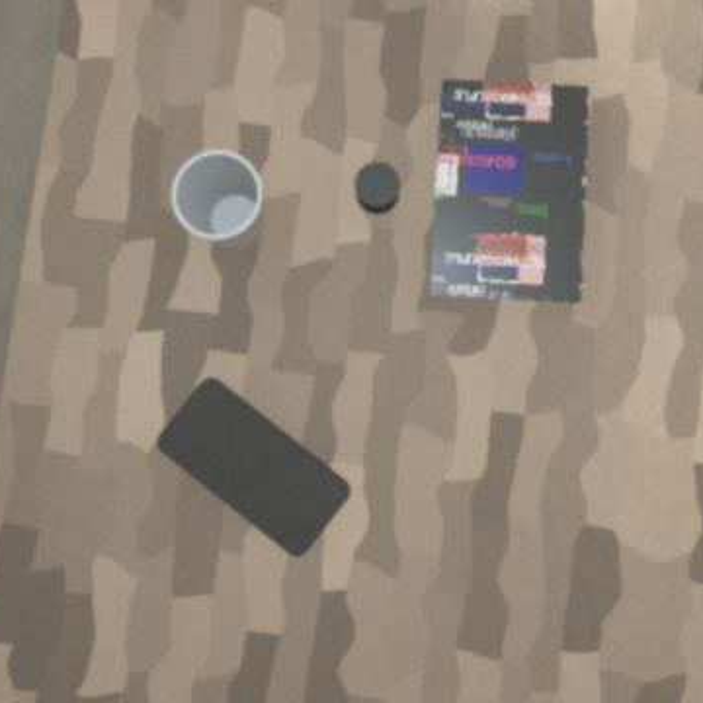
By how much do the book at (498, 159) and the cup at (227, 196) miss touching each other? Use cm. roughly 13.9 centimetres
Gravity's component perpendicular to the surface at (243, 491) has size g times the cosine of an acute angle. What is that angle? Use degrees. roughly 0°
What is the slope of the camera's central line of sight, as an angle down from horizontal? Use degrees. roughly 84°
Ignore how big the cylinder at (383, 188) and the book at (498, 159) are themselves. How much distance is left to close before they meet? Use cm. roughly 3.0 centimetres
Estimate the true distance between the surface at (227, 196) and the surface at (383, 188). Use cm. roughly 13.3 centimetres
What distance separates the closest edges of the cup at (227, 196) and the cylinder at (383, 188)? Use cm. roughly 7.5 centimetres
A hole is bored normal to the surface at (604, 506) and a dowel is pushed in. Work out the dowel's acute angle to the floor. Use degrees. roughly 90°
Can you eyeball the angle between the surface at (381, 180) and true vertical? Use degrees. roughly 90°
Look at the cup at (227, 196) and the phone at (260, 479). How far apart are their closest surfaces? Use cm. roughly 10.9 centimetres
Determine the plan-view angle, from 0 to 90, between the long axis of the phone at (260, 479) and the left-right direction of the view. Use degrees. roughly 38°
